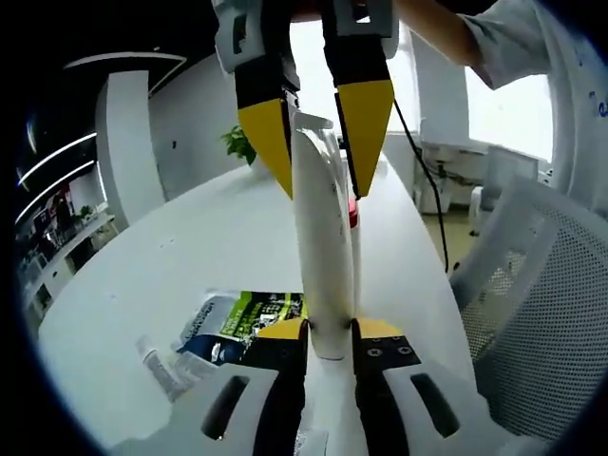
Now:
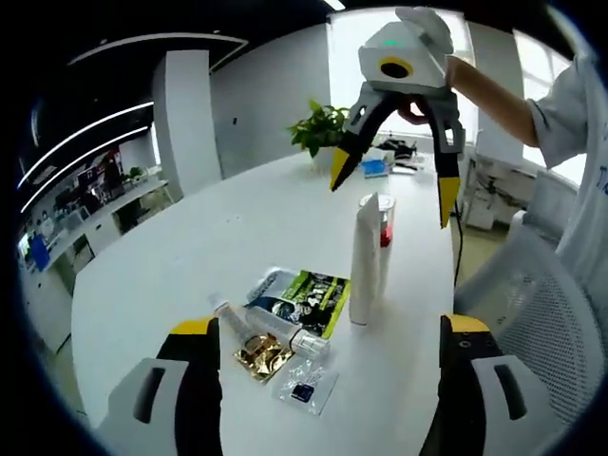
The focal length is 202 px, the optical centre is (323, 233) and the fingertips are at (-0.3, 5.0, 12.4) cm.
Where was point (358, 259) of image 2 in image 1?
[309, 240]
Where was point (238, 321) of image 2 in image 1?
[168, 377]
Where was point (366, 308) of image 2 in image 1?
[338, 332]
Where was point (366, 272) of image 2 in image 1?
[325, 264]
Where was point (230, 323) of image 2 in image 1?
[159, 380]
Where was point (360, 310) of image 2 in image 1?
[328, 337]
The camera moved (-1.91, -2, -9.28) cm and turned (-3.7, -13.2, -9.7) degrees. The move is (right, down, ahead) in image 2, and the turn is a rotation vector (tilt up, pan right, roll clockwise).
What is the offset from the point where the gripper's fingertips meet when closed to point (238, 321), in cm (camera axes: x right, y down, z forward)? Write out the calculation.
Same point in image 1: (168, 377)
Lens distortion: too large to triangulate
Depth by eye ~ 23.9 cm
Right of the camera ~ -11.5 cm
Down from the camera ~ 12.0 cm
Offset = (right, down, depth) - fingertips = (-11.5, 12.0, 23.9) - (-0.3, 5.0, 12.4) = (-11.2, 7.0, 11.5) cm
Between the fingers? no
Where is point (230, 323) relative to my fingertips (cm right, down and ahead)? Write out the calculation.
Same point in image 1: (159, 380)
Lens distortion: too large to triangulate
Depth by eye ~ 23.6 cm
Right of the camera ~ -12.7 cm
Down from the camera ~ 12.3 cm
Offset = (right, down, depth) - fingertips = (-12.7, 12.3, 23.6) - (-0.3, 5.0, 12.4) = (-12.4, 7.3, 11.2) cm
Between the fingers? no
